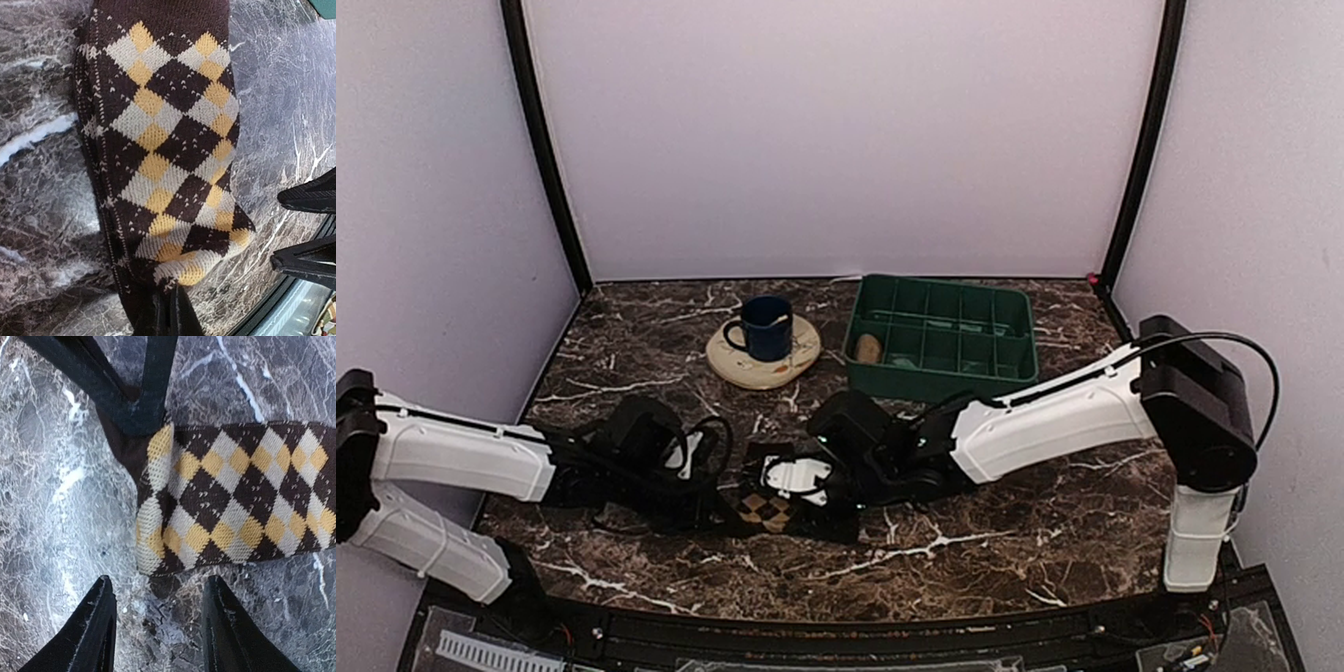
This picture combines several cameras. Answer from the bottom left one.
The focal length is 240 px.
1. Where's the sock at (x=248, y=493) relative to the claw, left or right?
Right
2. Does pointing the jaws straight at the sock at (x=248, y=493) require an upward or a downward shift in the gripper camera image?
Up
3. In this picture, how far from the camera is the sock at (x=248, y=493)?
14.3 cm
